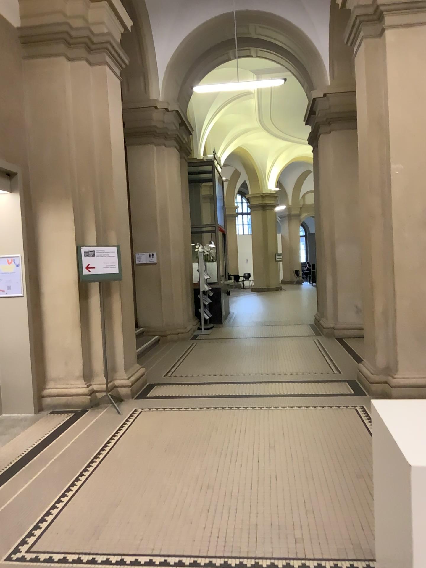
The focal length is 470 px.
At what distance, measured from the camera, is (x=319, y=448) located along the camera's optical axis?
3.84m

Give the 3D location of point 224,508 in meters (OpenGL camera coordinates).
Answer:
(0.06, -1.43, -3.01)

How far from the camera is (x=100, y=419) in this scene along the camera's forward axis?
15.8 feet

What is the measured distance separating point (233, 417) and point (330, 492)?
5.44 ft

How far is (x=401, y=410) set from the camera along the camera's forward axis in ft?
5.60

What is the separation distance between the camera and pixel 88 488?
3354 millimetres

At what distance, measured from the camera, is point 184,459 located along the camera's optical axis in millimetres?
3771

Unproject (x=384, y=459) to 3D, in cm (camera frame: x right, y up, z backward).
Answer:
(58, -60, -161)

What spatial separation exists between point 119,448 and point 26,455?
2.53 ft

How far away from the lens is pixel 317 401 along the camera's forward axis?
4.94 metres

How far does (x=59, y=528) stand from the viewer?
285 cm

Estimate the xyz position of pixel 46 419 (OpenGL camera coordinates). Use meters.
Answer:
(-1.74, -1.43, -4.93)

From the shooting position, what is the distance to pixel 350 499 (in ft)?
9.94

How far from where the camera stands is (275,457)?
3.74m

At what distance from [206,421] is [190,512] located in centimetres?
163
